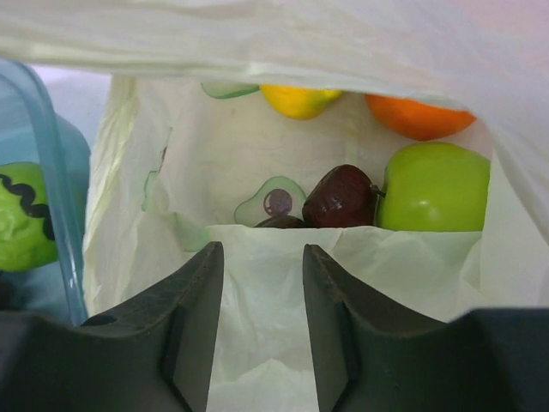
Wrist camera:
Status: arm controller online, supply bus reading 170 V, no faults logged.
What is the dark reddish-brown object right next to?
It is right next to a green, rounded fruit-like object.
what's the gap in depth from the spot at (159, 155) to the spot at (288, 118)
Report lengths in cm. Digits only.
7.7
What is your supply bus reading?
Your supply bus is reading 170 V.
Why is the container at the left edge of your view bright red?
The container at the left edge is not red; it is blue.
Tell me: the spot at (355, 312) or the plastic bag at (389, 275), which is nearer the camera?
spot at (355, 312)
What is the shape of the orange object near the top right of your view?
Rounded, like an oval
